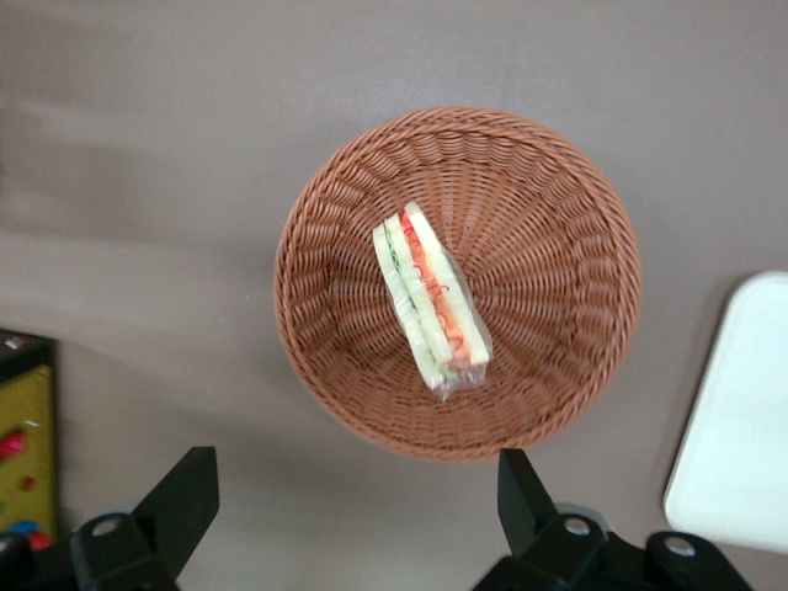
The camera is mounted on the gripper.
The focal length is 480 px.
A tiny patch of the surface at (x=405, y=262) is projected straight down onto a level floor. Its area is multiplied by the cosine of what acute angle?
45°
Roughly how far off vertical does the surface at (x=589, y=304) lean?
29°
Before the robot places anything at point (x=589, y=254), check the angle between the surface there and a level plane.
64°
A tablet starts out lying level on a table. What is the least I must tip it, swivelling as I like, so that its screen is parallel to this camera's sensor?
14°
